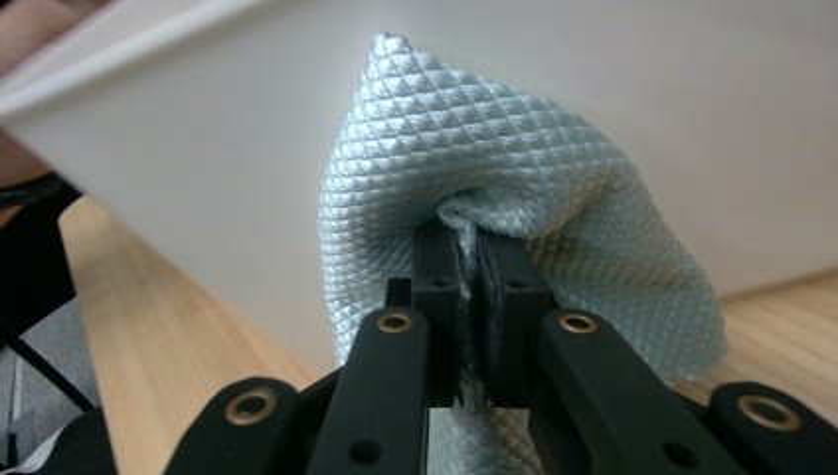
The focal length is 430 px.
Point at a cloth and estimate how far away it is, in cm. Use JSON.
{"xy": [514, 187], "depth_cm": 8.9}
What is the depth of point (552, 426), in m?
0.071
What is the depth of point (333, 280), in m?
0.099
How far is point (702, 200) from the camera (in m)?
0.129
